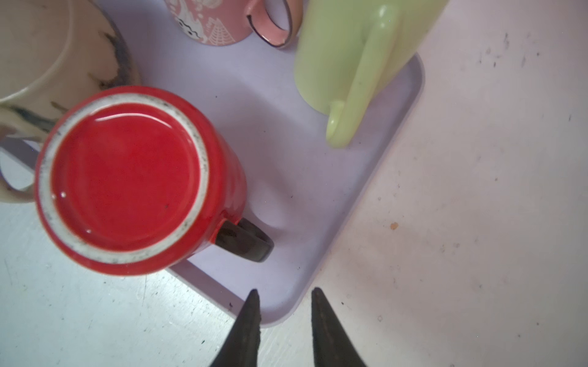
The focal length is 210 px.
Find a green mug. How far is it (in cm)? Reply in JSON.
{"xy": [360, 40], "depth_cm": 10.9}
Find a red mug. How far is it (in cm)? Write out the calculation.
Position in the image: (141, 185)
Edge pixels: (140, 86), (159, 269)
Apparent span = √((159 − 140)² + (269 − 86)²) = 184 px
Real span ≈ 7.8 cm
Depth = focal length × real span / apparent span = 210 × 7.8 / 184 = 8.9 cm
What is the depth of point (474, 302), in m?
0.19
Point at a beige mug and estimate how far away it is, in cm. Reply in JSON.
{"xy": [66, 57], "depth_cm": 11.0}
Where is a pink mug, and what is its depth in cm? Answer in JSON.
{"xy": [217, 22], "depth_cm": 16.3}
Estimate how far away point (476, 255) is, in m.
0.19
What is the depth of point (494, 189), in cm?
20.1
